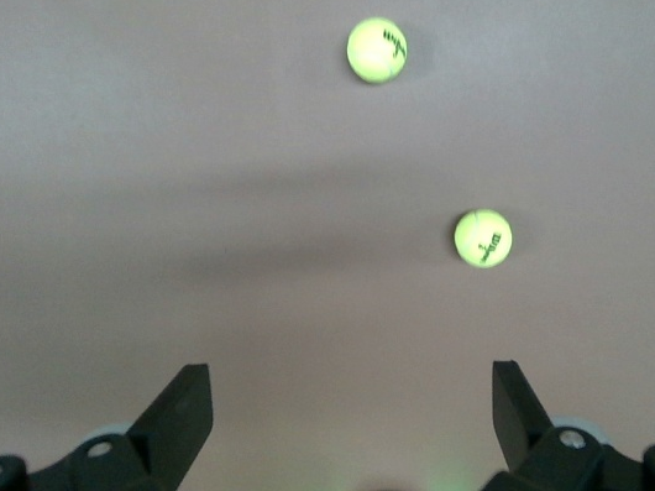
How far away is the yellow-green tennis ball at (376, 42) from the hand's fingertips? 418 millimetres.
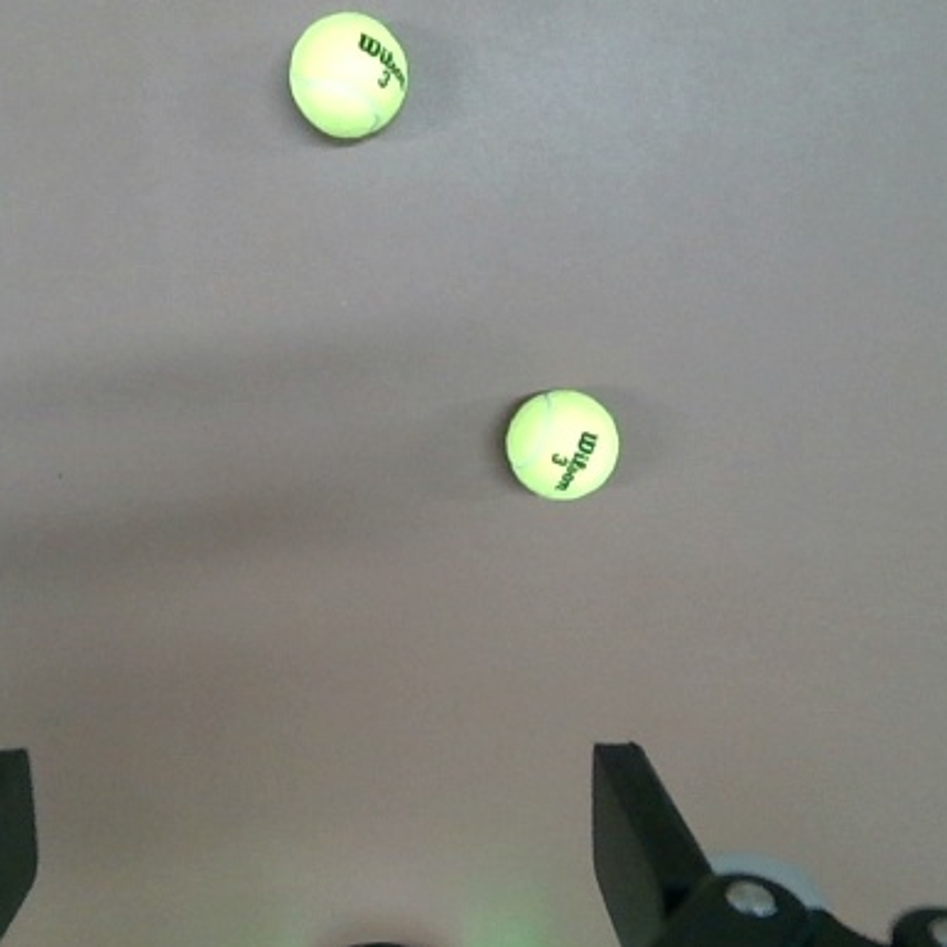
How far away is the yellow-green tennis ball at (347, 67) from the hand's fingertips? 436 millimetres.
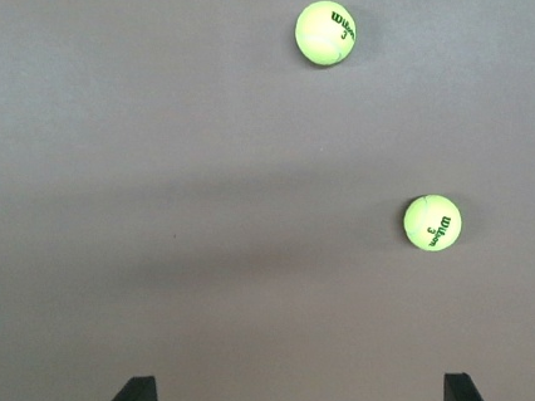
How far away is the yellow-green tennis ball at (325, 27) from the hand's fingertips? 437 millimetres.
